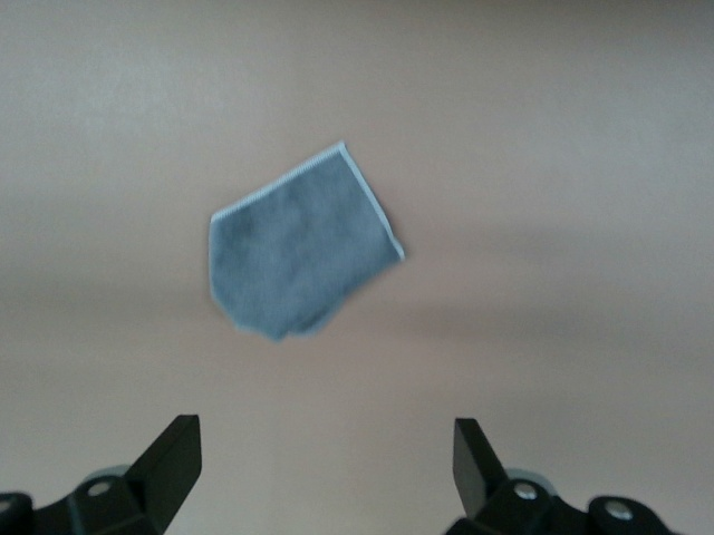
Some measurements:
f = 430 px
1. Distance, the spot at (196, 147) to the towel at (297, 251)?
They're about 14.3 centimetres apart.
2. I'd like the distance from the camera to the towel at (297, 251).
The depth is 44.8 centimetres.
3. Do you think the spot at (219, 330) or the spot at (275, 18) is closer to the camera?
the spot at (275, 18)
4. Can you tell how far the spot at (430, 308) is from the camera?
Maybe 47.0 centimetres.
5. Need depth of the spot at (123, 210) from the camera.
Estimated at 44.1 centimetres.
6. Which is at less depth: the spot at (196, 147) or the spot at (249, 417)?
The spot at (196, 147) is closer to the camera.
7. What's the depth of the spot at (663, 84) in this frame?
The spot at (663, 84) sits about 41.8 centimetres away.
